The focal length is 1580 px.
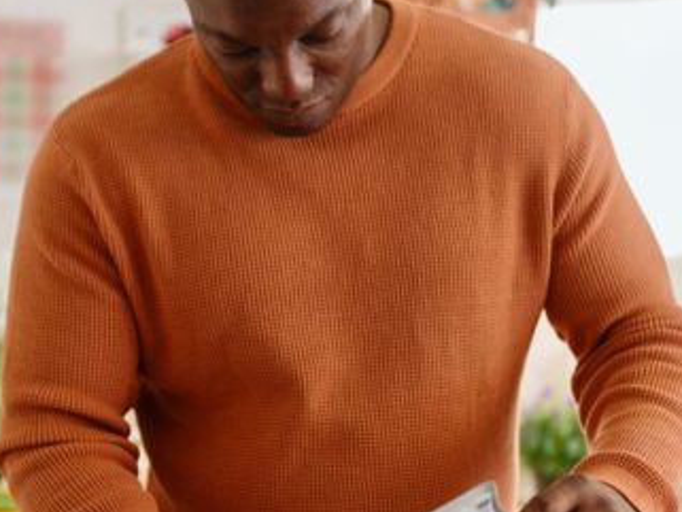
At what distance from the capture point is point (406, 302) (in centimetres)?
138

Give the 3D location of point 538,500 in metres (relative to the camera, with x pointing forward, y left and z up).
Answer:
(1.18, -0.15, -0.18)

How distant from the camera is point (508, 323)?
1428 mm

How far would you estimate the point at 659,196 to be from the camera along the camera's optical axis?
2666 millimetres

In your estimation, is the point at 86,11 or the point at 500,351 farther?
the point at 86,11

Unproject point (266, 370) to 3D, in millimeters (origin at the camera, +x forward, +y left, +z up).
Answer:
(1358, 64, -99)

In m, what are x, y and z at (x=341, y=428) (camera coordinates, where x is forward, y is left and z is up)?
(1.36, 0.00, -0.15)

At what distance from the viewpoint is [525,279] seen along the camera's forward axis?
56.9 inches

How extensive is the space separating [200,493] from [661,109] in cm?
148

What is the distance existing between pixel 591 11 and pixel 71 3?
1.02m

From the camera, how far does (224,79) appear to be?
4.47 feet

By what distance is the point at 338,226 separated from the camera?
1.39 metres

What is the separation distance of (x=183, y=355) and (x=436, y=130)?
0.30 meters

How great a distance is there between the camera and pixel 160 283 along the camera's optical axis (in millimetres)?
1377

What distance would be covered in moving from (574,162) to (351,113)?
21 centimetres

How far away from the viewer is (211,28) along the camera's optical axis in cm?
124

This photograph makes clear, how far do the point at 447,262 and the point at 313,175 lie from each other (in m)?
0.14

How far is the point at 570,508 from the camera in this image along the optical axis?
119 centimetres

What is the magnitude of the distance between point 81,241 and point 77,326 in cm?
8
